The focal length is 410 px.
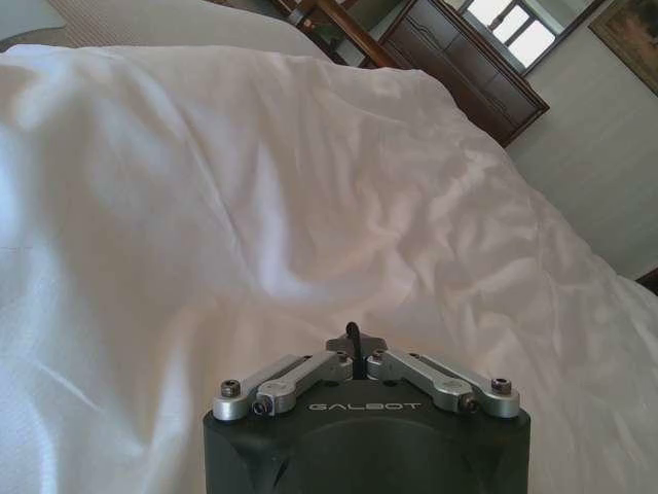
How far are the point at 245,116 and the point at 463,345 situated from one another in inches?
9.44

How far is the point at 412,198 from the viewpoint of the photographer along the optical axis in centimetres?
48.5

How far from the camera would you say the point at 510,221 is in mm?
728

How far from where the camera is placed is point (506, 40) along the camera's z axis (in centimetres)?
294.2

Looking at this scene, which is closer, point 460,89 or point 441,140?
point 441,140

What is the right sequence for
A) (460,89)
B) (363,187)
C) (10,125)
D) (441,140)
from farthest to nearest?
(460,89)
(441,140)
(363,187)
(10,125)

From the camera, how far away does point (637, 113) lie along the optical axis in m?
2.870

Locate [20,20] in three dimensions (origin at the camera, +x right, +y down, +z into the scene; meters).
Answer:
(-0.313, -0.234, 0.404)

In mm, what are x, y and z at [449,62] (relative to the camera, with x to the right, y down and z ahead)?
(795, -1289, 2714)

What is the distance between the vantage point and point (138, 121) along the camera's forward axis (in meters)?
0.192

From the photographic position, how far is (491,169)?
943 millimetres

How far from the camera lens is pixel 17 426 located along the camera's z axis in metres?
0.127

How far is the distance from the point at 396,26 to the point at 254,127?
2916mm

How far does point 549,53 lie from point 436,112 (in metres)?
2.488

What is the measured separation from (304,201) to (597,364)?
0.471 meters

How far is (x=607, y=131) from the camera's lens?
2970 millimetres

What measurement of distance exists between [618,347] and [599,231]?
3081 millimetres

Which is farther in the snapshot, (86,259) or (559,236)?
(559,236)

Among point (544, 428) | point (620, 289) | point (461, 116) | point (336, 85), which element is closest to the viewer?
point (544, 428)

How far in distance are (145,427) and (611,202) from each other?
375.7 centimetres

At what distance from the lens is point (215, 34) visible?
88.1 cm

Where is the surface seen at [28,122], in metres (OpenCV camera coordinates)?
(-0.114, -0.049, 0.151)
